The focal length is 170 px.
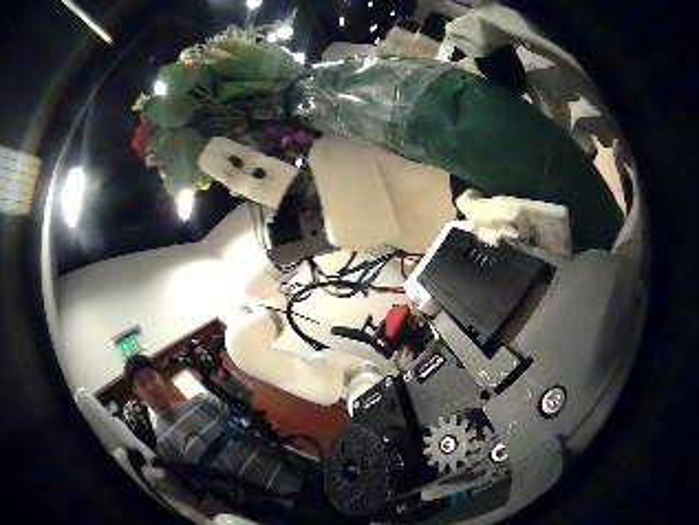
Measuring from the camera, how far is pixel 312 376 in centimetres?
33.8

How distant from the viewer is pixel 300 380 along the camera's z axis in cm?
32.8

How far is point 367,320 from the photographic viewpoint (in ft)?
6.837

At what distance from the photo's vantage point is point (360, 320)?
238.8cm

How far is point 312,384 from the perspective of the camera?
1.076 feet

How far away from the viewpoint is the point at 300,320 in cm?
219.7
